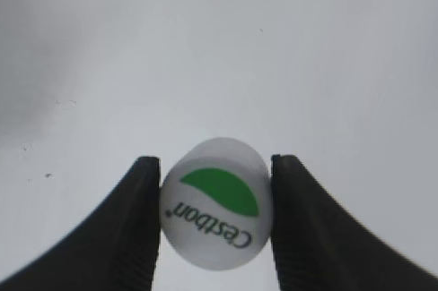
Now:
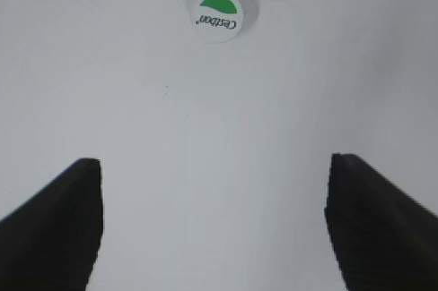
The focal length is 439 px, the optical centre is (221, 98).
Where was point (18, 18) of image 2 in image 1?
[113, 124]
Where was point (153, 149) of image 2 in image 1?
hidden
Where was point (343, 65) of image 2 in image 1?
[359, 153]
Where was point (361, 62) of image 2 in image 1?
[373, 150]
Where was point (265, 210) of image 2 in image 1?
hidden
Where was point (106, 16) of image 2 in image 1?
[180, 121]
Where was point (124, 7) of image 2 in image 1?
[194, 114]
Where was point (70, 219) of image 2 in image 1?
on the gripper
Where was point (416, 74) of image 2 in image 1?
[413, 158]
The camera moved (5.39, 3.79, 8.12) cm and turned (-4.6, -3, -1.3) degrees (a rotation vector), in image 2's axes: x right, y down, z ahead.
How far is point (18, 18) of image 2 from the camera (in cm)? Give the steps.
In image 1: (113, 124)
Lens distortion: small
Without the rotation = (113, 124) rotated by (4.6, 3, 1.3) degrees = (137, 86)
Parallax in x = 137 - 18 = 119 px
Pixels from centre = 137 - 221 = -84 px
Depth = (focal length * move right - pixels from centre * move ahead) / parallax = (439 * 5.39 - (-84) * 8.12) / 119 = (2366.21 - (-682.08)) / 119 = 3048.29 / 119 = 25.6 cm
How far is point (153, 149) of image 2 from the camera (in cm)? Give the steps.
In image 1: hidden, so can't triangulate
Depth ≈ 27.5 cm
